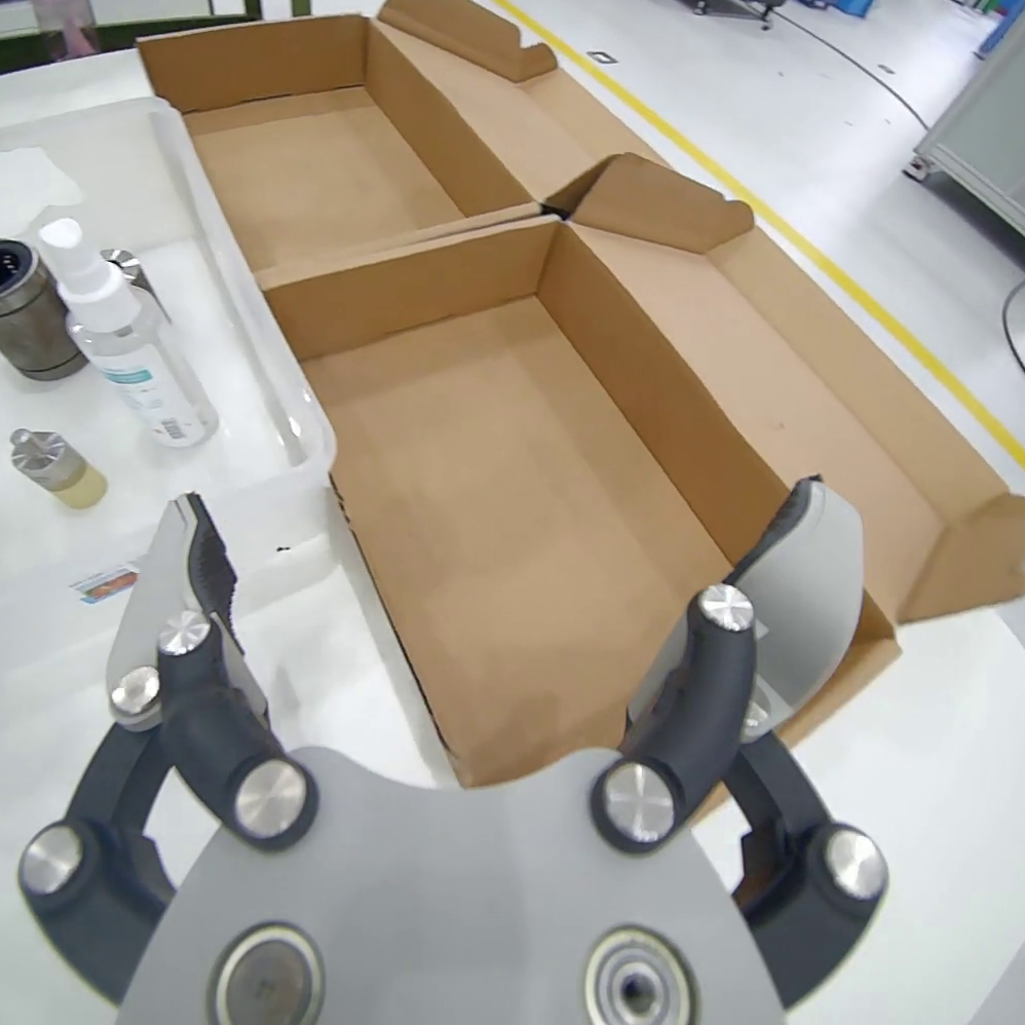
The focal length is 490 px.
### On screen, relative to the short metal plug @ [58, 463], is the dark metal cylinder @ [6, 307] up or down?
up

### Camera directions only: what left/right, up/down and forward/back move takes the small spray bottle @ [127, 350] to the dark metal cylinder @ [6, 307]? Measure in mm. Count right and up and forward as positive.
(-99, +34, +34)

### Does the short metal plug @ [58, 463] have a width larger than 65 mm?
No.

